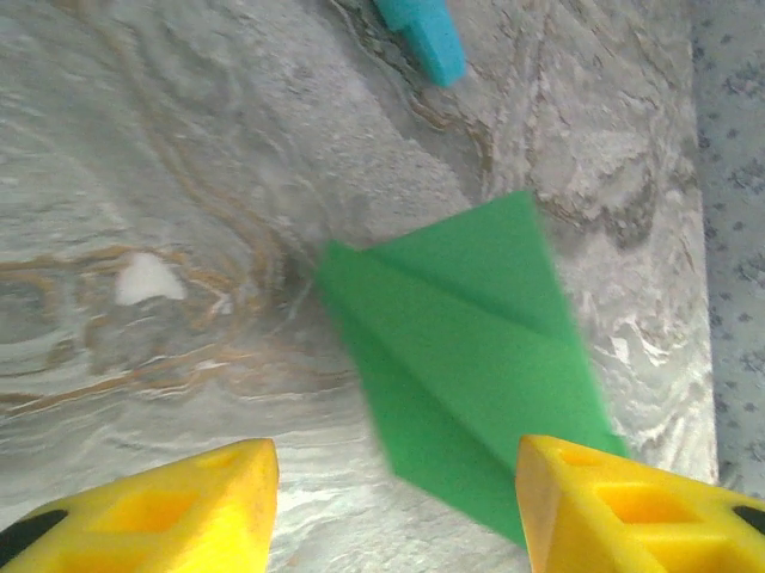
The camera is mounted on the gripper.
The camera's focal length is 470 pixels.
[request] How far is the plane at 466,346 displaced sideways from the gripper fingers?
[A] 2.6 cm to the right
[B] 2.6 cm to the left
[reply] [A]
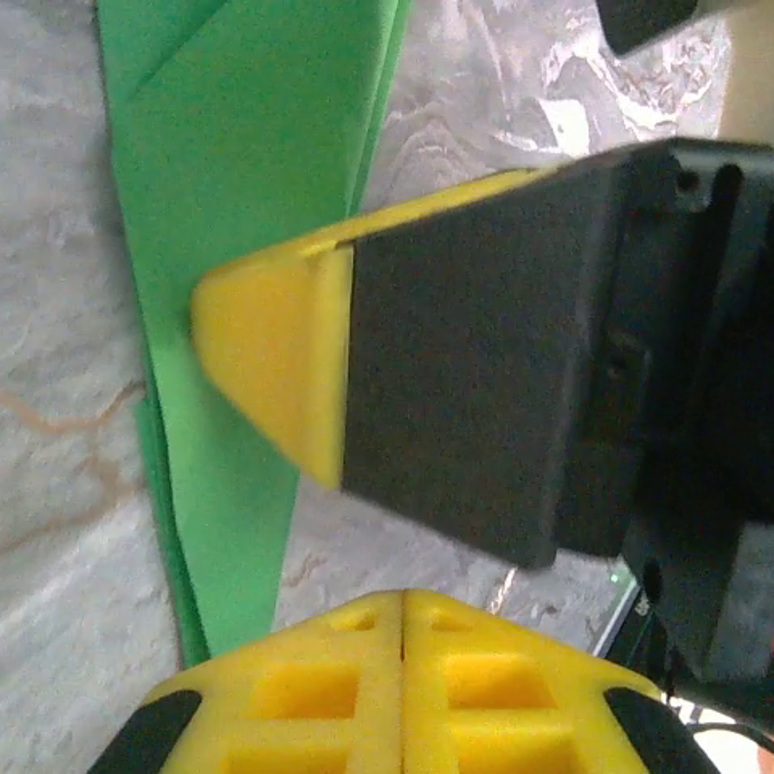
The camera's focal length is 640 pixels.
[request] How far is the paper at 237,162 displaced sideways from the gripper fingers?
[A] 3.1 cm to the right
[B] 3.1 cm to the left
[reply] [B]
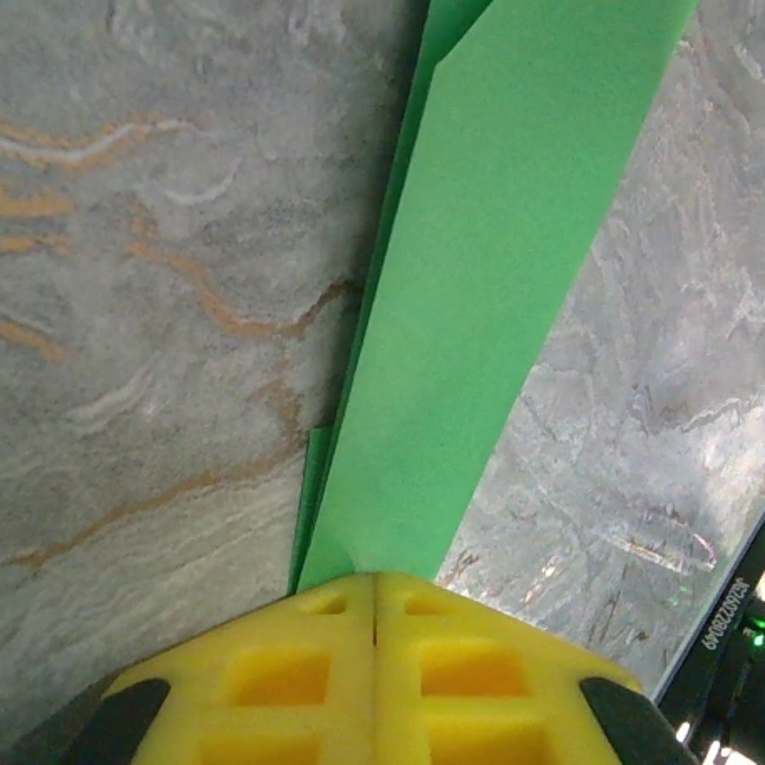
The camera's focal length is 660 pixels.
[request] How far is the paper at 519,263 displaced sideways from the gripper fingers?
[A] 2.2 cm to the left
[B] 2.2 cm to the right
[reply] [B]
